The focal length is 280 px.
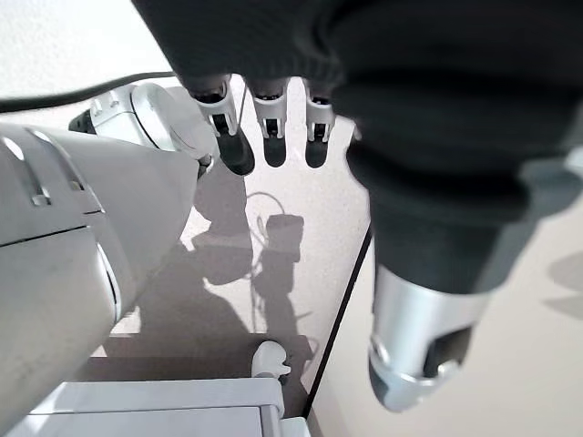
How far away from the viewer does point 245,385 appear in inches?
28.61

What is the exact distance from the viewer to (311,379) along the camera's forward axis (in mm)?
883

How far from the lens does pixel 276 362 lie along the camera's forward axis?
824mm

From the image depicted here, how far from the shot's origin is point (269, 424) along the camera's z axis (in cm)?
63.1

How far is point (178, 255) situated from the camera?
715 millimetres

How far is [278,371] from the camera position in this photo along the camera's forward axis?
81.1 centimetres

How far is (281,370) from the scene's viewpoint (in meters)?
0.82

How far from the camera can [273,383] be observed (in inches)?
29.72
